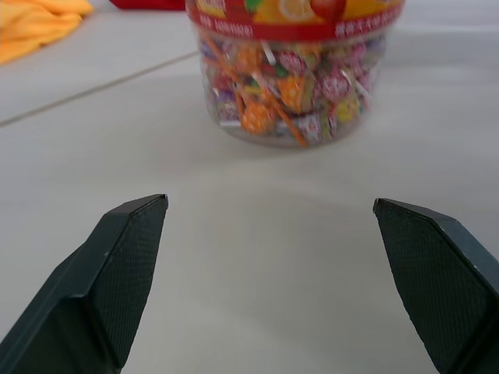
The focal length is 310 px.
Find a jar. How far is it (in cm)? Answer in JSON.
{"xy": [290, 66], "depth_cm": 16.9}
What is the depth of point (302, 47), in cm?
16.1
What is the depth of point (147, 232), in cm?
8.2
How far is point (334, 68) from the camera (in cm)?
17.2
